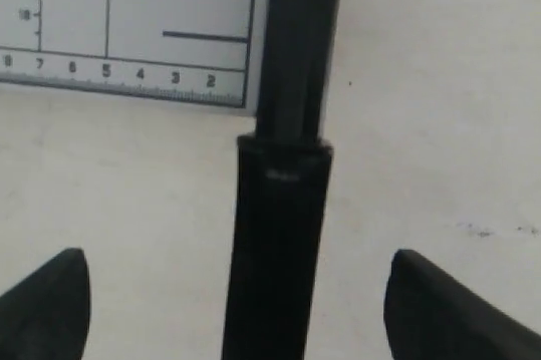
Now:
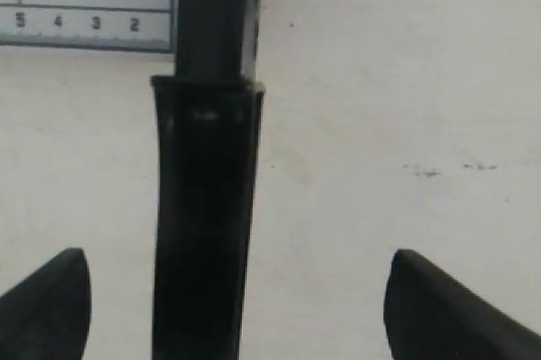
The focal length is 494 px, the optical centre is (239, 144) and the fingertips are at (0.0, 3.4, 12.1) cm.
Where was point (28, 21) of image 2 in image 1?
[113, 72]
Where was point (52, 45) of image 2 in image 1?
[132, 95]
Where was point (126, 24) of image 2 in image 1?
[203, 80]
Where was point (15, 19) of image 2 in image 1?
[101, 70]
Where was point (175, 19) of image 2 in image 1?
[252, 81]
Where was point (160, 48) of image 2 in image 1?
[232, 103]
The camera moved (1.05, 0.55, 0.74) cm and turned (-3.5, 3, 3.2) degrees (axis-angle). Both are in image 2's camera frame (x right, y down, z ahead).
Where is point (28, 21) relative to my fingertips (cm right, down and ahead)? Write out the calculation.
Same point in image 1: (113, 72)
Lens distortion: small
Without the rotation = (113, 72) rotated by (3.5, -3, -3.2) degrees = (79, 48)
Parallax in x = 79 - 28 = 51 px
Pixels from centre = 79 - 239 = -160 px
Depth = (focal length · move right - pixels from centre · move ahead) / parallax = (494 · 1.05 - (-160) · 0.74) / 51 = (518.7 - (-118.4)) / 51 = 637.1 / 51 = 12.5 cm
Right of the camera = (x - centre x) · depth / focal length = (28 - 239) · 12.5 / 494 = -5.3 cm
Down from the camera = (y - centre y) · depth / focal length = (21 - 144) · 12.5 / 494 = -3.1 cm
From the fingertips = (right, down, depth) - fingertips = (-5.3, -3.1, 12.5) - (0.0, 3.4, 12.1) = (-5.3, -6.5, 0.4) cm
Is that point where the fingertips would close? no
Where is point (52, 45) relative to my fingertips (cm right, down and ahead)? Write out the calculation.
Same point in image 1: (132, 95)
Lens distortion: small
Without the rotation = (132, 95) rotated by (3.5, -3, -3.2) degrees = (100, 70)
Parallax in x = 100 - 52 = 48 px
Pixels from centre = 100 - 239 = -139 px
Depth = (focal length · move right - pixels from centre · move ahead) / parallax = (494 · 1.05 - (-139) · 0.74) / 48 = (518.7 - (-102.86)) / 48 = 621.56 / 48 = 12.9 cm
Right of the camera = (x - centre x) · depth / focal length = (52 - 239) · 12.9 / 494 = -4.9 cm
Down from the camera = (y - centre y) · depth / focal length = (45 - 144) · 12.9 / 494 = -2.6 cm
From the fingertips = (right, down, depth) - fingertips = (-4.9, -2.6, 12.9) - (0.0, 3.4, 12.1) = (-4.9, -6.0, 0.8) cm
Is that point where the fingertips would close? no
